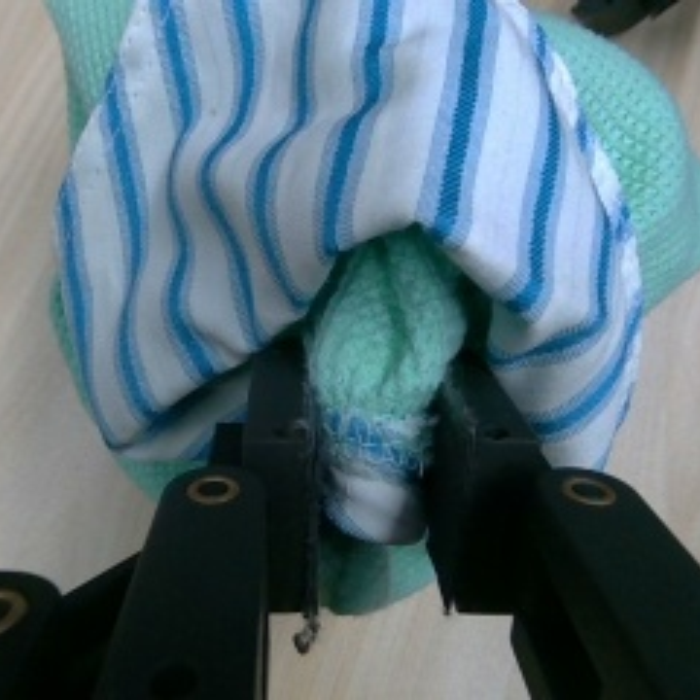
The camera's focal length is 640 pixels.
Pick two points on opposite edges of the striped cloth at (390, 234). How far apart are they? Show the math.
Real span ≈ 8.1 cm
Edge pixels: (59, 234), (631, 234)
Apparent span = 631 - 59 = 572 px
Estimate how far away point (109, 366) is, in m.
0.097
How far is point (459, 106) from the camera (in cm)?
7.2
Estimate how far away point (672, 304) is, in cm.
20.2
